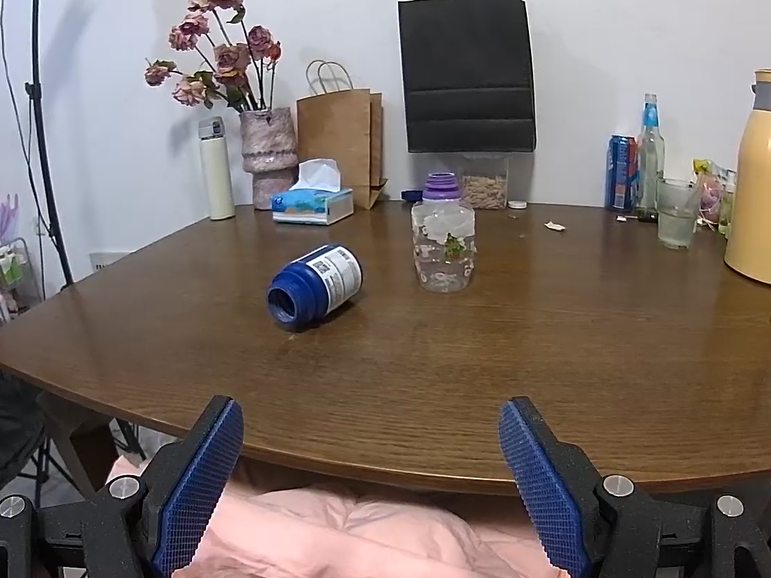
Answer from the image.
[INFO] width of the blue bottle at (x=317, y=282) in scene: 6.0 centimeters
[INFO] the blue bottle at (x=317, y=282) end-to-end length: 10.5 centimeters
[INFO] nearest to cam (the tissue box|the blue bottle at (x=317, y=282)): The blue bottle
[INFO] the vase vs the cup at (x=677, y=197) closest: The cup
[INFO] the blue bottle at (x=317, y=282) distance from the tissue box at (x=306, y=207): 42.2 centimeters
